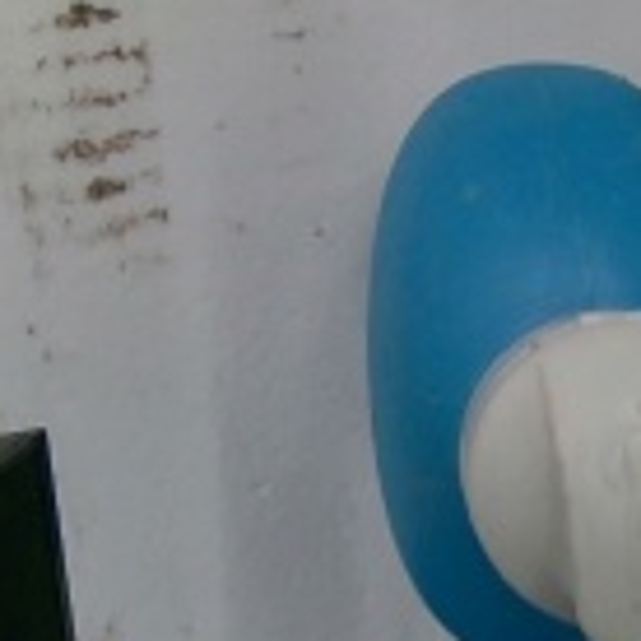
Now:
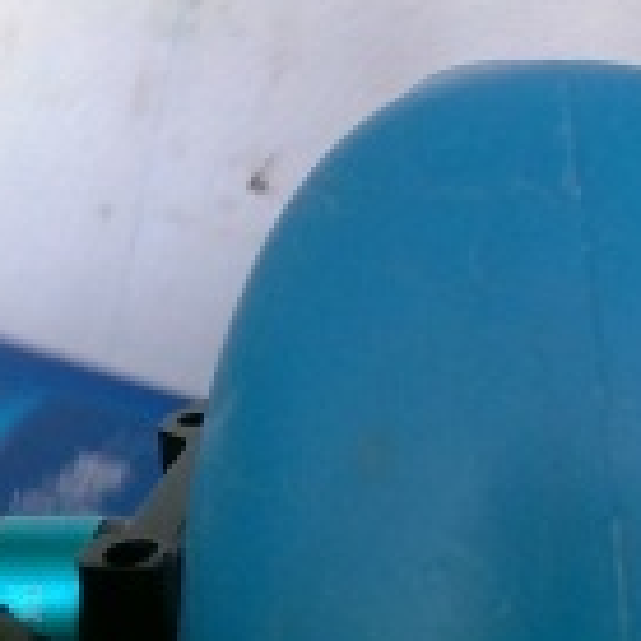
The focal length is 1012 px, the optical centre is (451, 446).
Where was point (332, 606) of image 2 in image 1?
moved
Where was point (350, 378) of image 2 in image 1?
moved
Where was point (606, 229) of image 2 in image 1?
moved
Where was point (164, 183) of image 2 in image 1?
out of view
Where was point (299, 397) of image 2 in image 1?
moved
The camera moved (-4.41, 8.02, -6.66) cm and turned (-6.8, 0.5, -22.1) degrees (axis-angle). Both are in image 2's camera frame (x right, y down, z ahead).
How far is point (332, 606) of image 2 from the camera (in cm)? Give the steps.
Same point in image 1: it moved, so can't triangulate
Depth ~ 6.9 cm
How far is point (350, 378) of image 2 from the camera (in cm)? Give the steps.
Same point in image 1: it moved, so can't triangulate
Depth ~ 7.5 cm
